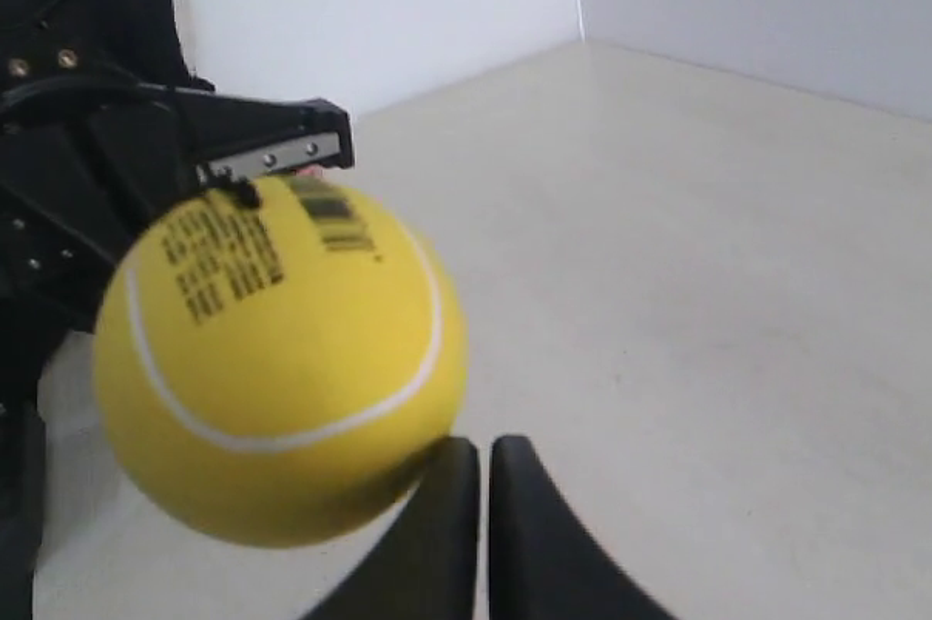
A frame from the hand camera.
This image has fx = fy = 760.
From the look of it, the ball at (314, 440) is 10.4 centimetres from the camera.
Relative to the jaws, the side-to-side position of the ball at (314, 440) is 2.4 centimetres left.
In the wrist camera frame, the gripper points at the ball at (314, 440) by going up.
